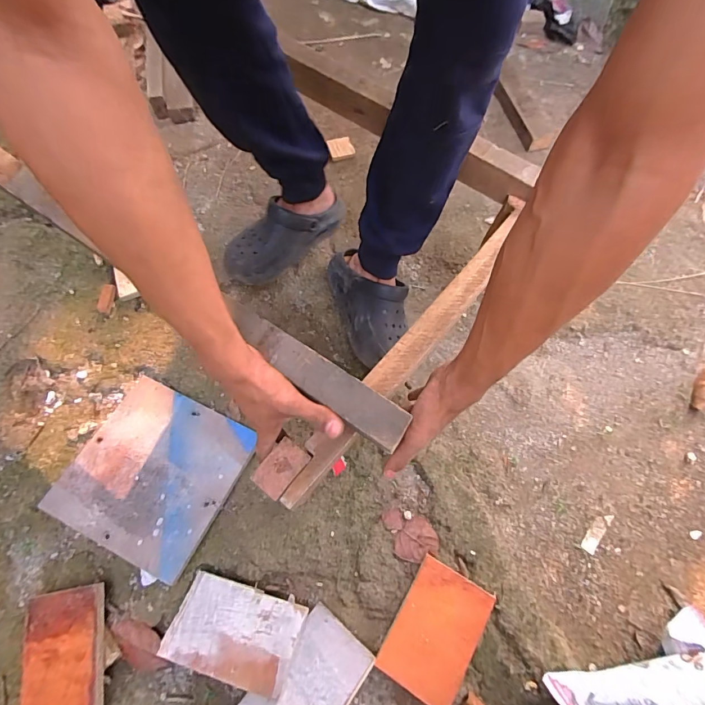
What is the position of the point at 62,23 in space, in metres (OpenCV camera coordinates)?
(-0.147, -0.167, 0.207)

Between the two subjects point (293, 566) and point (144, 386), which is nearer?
point (293, 566)

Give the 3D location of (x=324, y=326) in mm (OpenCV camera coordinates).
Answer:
(-55, -51, 796)

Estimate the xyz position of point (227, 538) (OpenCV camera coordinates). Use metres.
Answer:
(-0.198, 0.296, 0.655)

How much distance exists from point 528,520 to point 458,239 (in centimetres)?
56.9

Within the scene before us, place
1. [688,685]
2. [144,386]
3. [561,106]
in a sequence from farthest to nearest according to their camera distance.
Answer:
[561,106]
[144,386]
[688,685]

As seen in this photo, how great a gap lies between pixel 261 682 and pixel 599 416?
2.251 feet

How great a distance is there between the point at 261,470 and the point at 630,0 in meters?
1.459

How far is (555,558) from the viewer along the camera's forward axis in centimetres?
64.9

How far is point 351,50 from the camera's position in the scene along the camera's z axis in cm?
113.5

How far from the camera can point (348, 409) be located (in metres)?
0.419

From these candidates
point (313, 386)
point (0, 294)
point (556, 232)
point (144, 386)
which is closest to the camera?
point (556, 232)

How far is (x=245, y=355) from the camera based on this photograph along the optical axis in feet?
1.250

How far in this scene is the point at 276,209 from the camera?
74.9 centimetres

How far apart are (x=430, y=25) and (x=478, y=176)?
0.229m

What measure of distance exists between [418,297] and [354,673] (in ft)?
2.080

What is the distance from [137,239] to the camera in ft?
0.909

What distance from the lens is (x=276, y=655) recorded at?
21.92 inches

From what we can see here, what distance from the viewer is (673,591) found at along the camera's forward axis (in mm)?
626

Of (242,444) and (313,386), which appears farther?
(242,444)

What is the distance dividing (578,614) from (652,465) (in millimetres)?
286

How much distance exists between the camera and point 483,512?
2.155 ft

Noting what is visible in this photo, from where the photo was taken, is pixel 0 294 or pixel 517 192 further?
pixel 0 294
